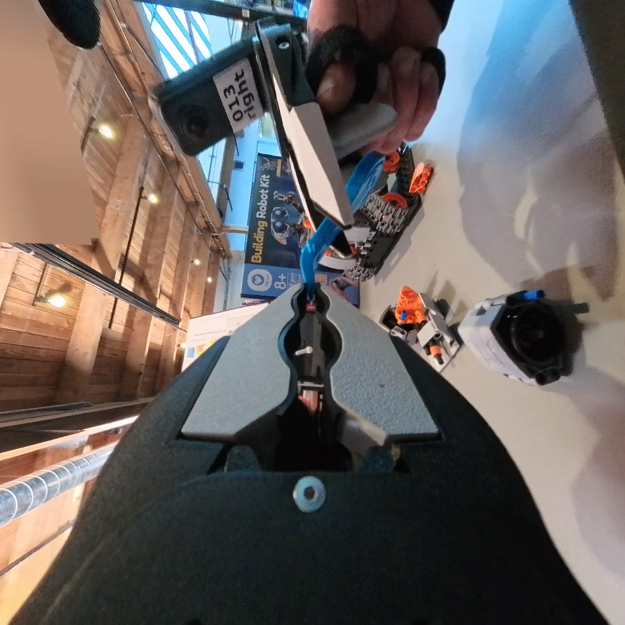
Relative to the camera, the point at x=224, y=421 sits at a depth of 66mm.
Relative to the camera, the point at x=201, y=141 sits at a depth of 205mm.
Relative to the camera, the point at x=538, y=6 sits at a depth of 162mm.
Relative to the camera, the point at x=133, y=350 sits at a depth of 4406mm.
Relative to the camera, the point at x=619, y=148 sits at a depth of 102mm.
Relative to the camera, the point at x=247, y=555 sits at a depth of 42mm.
